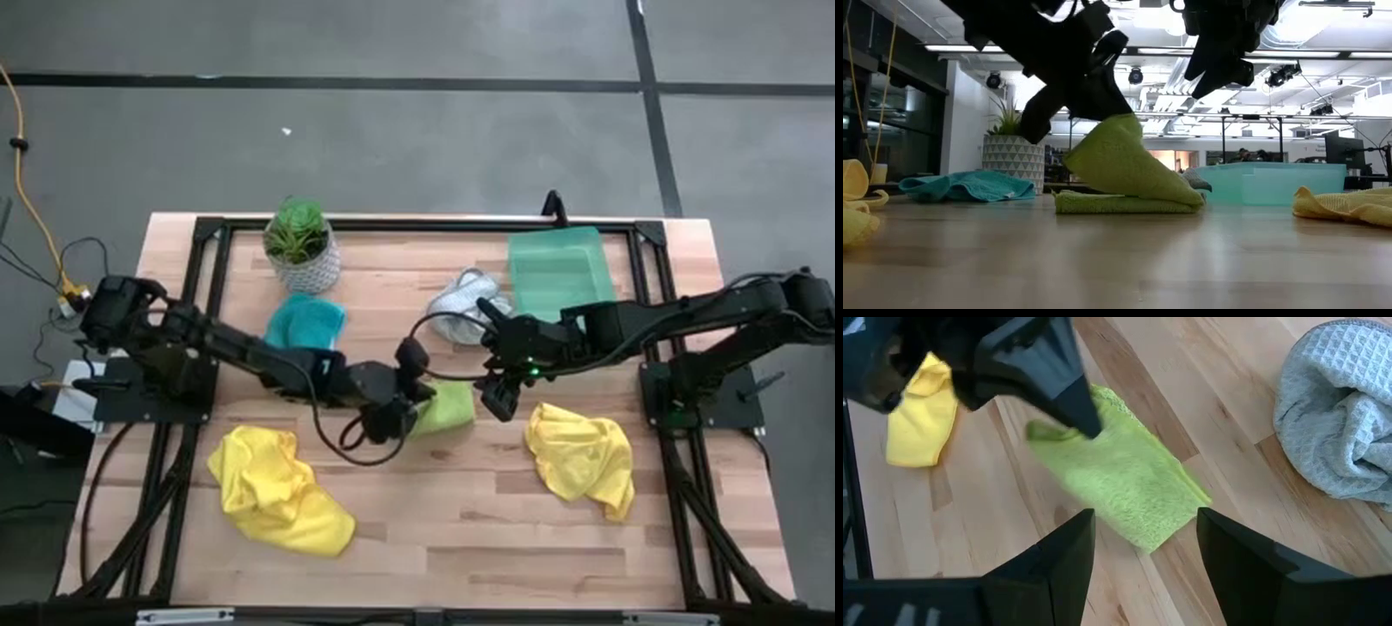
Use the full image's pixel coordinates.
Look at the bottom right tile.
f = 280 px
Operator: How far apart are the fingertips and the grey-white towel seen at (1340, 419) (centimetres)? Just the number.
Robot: 18.2
